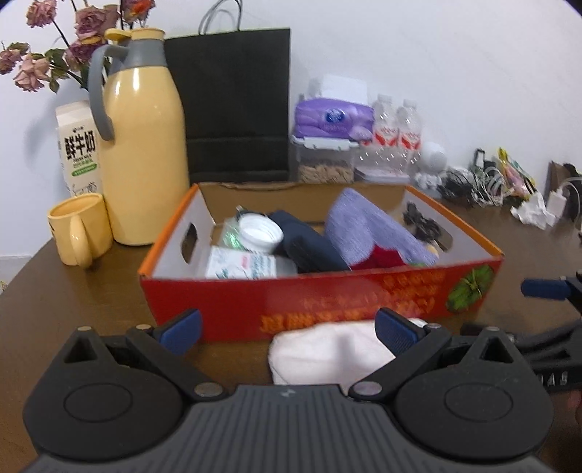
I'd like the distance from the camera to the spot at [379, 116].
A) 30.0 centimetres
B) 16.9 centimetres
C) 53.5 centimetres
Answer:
C
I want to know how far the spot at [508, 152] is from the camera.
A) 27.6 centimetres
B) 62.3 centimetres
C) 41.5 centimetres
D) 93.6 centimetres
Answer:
B
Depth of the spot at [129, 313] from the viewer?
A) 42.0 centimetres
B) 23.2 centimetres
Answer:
B
